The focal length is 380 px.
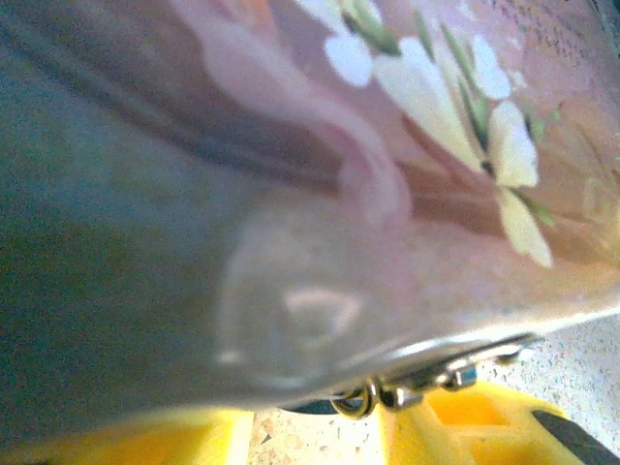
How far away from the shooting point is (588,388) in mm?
206

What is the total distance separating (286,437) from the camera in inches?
4.12

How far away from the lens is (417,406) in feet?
0.205

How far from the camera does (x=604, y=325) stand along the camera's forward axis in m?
0.243

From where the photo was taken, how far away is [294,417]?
10.7 centimetres

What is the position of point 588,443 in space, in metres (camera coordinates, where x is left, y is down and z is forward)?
(-0.041, 0.031, 0.055)

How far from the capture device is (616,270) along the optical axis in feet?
0.157

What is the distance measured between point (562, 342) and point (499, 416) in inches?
7.24

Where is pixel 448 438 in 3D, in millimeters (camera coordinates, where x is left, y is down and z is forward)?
(-20, 31, 55)

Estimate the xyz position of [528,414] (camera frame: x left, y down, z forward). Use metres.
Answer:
(-0.036, 0.030, 0.061)

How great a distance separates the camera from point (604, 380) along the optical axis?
0.720 ft

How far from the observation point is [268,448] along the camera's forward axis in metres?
0.101

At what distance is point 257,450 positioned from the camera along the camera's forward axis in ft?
0.325
